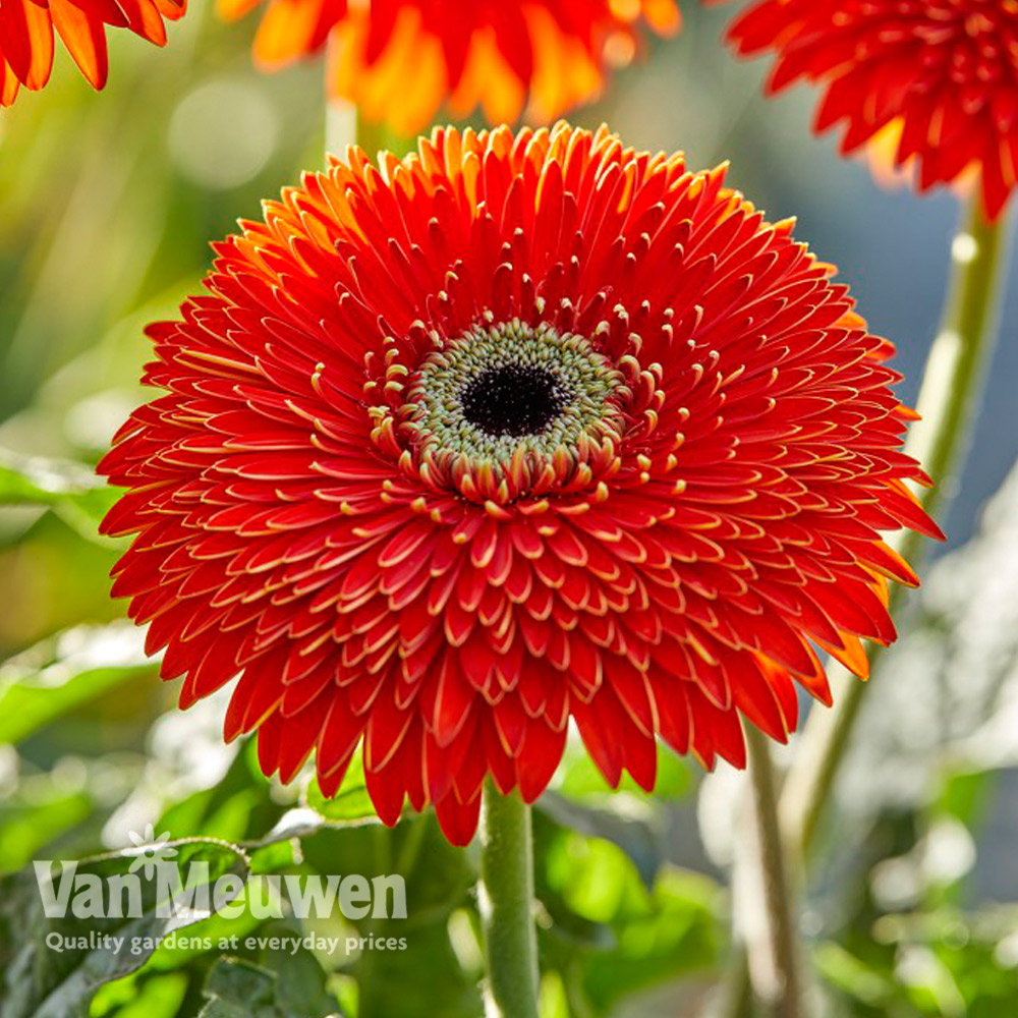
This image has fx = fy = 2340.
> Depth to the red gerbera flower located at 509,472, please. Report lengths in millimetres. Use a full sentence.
The red gerbera flower located at 509,472 sits 294mm from the camera.
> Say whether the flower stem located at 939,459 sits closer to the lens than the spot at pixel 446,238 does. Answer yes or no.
no
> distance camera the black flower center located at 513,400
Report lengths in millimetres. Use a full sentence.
The depth of the black flower center located at 513,400 is 312mm.
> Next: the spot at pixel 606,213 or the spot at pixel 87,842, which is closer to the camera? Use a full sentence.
Comparing the spot at pixel 606,213 with the spot at pixel 87,842, the nearer to the camera is the spot at pixel 606,213.
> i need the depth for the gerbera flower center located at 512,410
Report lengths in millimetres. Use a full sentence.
The range from the camera to the gerbera flower center located at 512,410 is 312mm.
